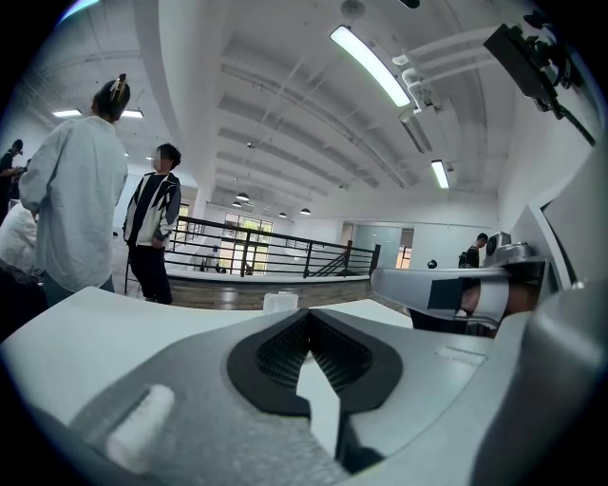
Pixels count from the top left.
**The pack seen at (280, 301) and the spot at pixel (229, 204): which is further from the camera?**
The spot at pixel (229, 204)

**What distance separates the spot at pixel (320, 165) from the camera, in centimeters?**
About 440.3 cm

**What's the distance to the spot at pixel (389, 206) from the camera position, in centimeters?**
About 430.7 cm

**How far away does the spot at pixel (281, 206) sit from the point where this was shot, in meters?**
About 5.655 m

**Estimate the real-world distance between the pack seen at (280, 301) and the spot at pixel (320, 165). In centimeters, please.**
About 487.3 cm

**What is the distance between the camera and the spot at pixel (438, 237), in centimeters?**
About 312.1 cm

